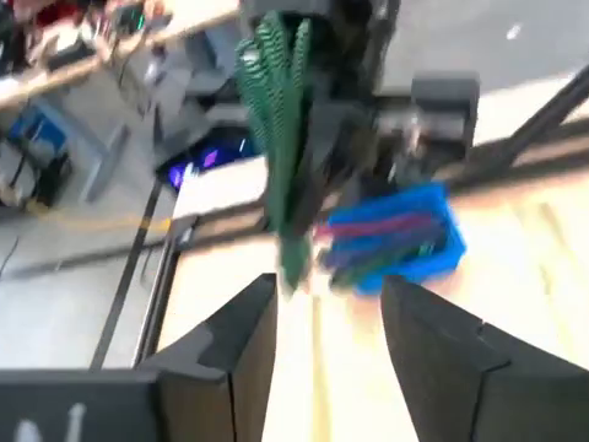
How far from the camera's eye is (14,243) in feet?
8.476

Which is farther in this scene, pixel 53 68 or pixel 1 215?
pixel 1 215

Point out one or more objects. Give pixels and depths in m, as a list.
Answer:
- dark housing (11, 411): 0.036 m

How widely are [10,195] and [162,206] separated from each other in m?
1.041

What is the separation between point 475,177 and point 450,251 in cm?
14.1

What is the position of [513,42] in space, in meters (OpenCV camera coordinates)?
(1.128, -0.919, 2.027)

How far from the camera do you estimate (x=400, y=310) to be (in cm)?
9.0

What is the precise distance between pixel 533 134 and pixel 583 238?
0.134 meters

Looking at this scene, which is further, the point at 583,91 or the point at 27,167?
the point at 27,167

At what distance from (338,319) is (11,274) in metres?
2.572

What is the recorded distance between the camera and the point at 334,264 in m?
0.480

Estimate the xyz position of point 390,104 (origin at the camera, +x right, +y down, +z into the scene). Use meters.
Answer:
(0.060, -0.072, 0.246)

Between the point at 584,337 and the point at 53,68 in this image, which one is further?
the point at 53,68

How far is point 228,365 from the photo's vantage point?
60 mm

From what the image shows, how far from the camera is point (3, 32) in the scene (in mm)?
1918

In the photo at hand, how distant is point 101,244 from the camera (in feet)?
7.322

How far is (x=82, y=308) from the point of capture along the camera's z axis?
196.9 centimetres

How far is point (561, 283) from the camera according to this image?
17.12 inches
